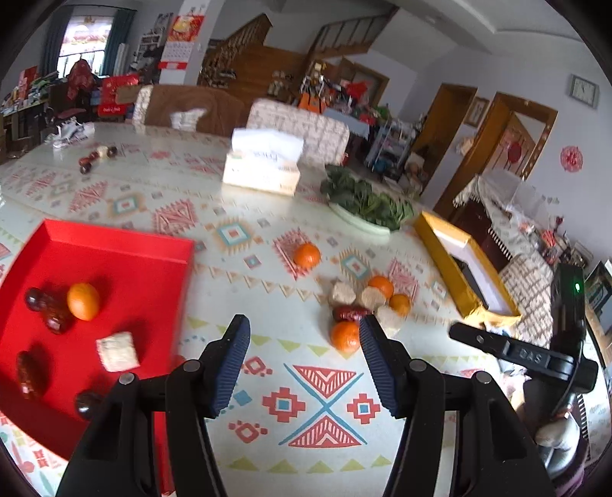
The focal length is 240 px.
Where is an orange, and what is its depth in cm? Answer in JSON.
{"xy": [379, 282], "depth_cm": 29.0}
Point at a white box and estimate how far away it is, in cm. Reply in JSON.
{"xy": [268, 171], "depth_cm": 39.6}
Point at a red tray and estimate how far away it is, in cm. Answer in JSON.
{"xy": [139, 273], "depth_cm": 20.6}
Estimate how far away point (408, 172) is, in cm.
325.1
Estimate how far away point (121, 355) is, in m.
0.125
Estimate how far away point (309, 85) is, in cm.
219.3
